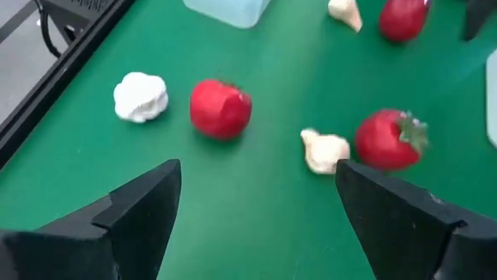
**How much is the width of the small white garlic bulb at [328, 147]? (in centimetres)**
About 4.6 centimetres, judging by the image.

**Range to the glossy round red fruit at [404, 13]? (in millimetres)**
About 386 millimetres.

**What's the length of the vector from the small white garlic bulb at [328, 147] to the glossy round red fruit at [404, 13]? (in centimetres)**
Close to 24.5 centimetres.

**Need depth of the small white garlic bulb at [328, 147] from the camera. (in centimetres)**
Roughly 29.7 centimetres.

